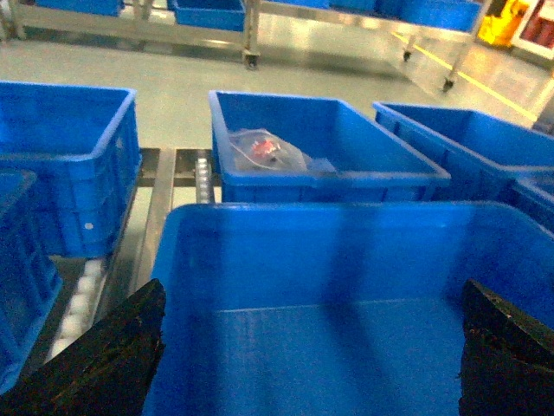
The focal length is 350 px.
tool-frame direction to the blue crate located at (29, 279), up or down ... down
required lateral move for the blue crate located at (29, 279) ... left
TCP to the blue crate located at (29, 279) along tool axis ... 23 centimetres
